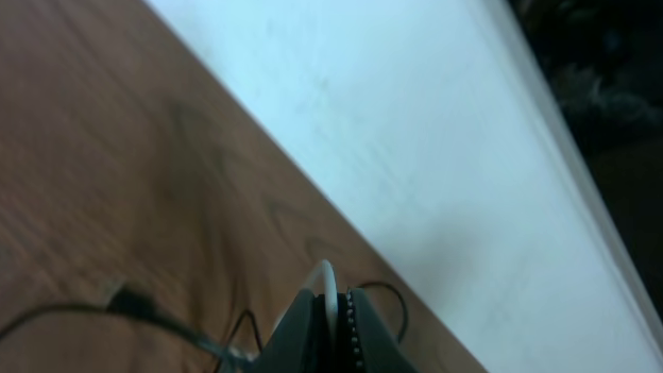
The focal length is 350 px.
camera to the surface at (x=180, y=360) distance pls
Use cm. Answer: approx. 38 cm
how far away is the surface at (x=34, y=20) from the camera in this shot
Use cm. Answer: approx. 38 cm
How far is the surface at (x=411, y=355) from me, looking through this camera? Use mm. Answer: approx. 685 mm
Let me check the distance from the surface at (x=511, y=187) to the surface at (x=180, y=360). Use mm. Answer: approx. 492 mm
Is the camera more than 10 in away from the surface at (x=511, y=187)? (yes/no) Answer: yes
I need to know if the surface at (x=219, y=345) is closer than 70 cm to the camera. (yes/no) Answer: yes
